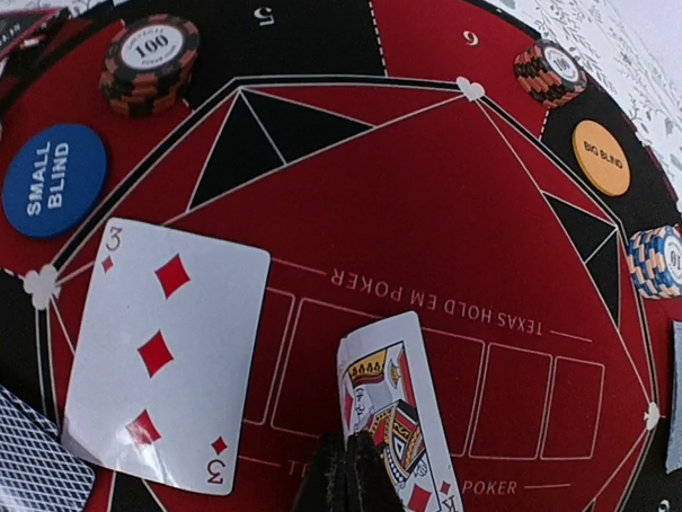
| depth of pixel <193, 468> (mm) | 104 |
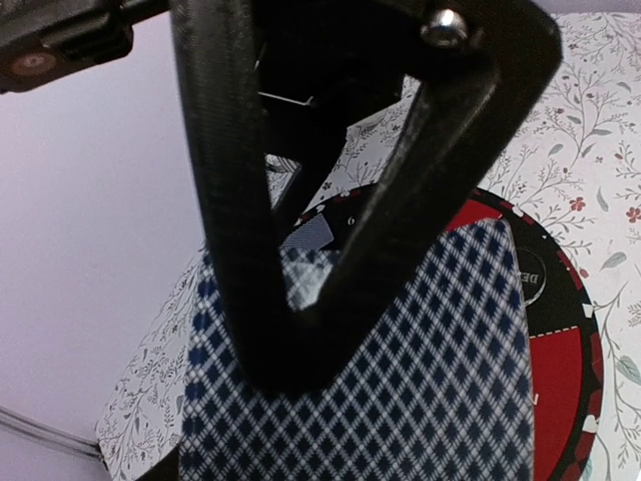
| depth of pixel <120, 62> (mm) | 469 |
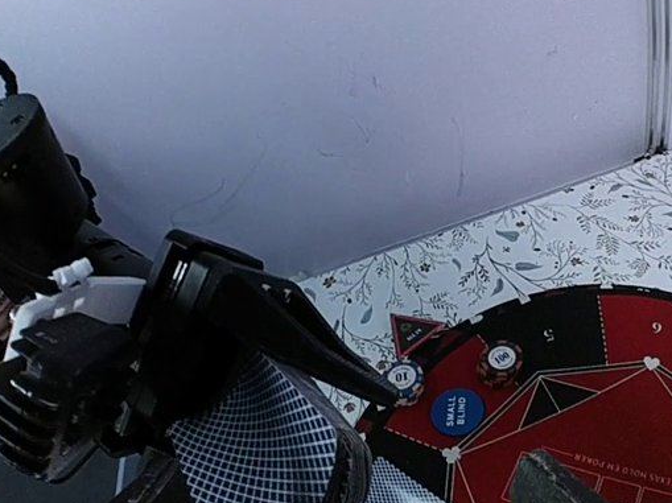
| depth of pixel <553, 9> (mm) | 472 |
